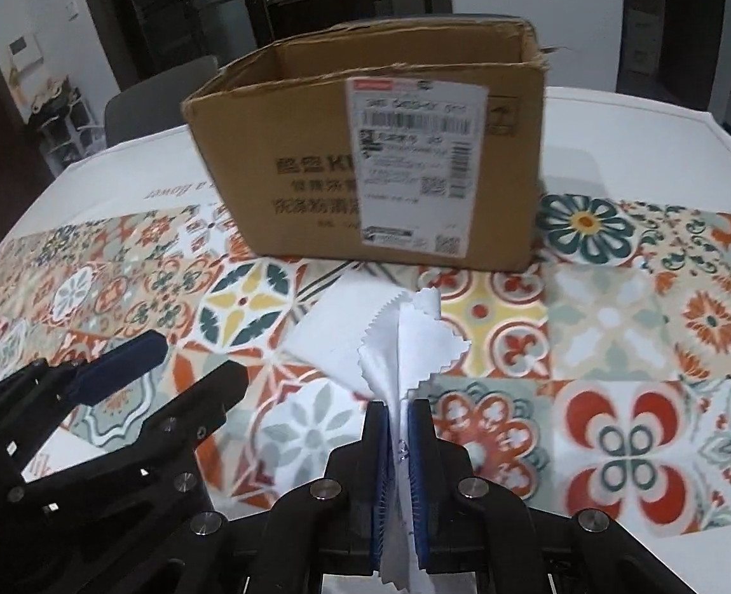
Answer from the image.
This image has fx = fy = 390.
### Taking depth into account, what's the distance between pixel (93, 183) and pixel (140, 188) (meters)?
0.225 meters

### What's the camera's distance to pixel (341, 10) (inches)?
101.5 inches

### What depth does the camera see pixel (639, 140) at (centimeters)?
36.5 centimeters

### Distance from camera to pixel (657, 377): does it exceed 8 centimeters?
yep

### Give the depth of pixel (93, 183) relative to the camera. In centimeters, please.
61.4 centimeters

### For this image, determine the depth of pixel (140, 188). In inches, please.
20.2 inches

